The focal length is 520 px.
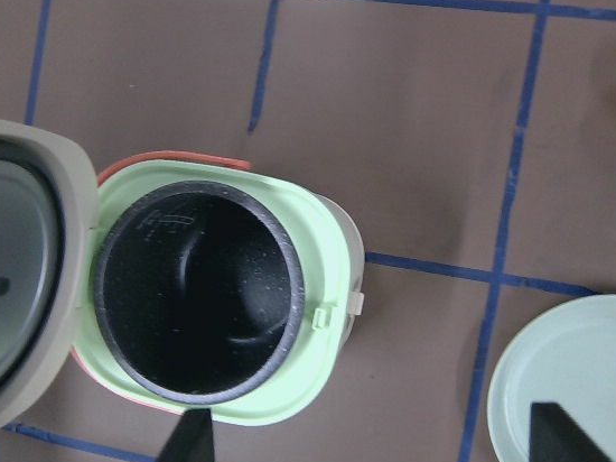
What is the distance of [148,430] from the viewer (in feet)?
1.753

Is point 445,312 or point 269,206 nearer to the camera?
point 269,206

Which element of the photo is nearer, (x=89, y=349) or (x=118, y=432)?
(x=89, y=349)

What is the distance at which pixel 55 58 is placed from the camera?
55.2 cm

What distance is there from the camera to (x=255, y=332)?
1.433 feet

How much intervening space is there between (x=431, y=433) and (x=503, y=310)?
0.431ft

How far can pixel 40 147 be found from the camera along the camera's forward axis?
12.33 inches

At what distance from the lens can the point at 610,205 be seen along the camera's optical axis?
0.440 meters

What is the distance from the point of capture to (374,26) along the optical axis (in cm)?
48.1

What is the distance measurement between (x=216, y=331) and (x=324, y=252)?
16.5 centimetres

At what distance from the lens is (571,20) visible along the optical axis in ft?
1.458

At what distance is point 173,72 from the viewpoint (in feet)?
1.719

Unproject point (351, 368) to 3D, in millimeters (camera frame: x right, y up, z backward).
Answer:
(41, -129, -490)

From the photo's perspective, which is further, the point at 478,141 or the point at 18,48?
the point at 18,48

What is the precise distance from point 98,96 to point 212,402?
36.4 centimetres

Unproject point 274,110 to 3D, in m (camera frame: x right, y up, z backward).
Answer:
(-0.032, 0.116, -0.502)

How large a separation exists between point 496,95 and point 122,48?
1.215 ft

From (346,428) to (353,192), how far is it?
0.732ft

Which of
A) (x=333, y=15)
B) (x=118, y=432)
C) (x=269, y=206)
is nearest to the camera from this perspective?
(x=269, y=206)

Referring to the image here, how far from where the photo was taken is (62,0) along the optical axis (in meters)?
0.549

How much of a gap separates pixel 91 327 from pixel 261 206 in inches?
5.63

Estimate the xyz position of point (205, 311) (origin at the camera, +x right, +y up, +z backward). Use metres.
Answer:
(-0.086, -0.067, -0.443)

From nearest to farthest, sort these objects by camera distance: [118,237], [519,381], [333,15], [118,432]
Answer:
[118,237] → [519,381] → [333,15] → [118,432]
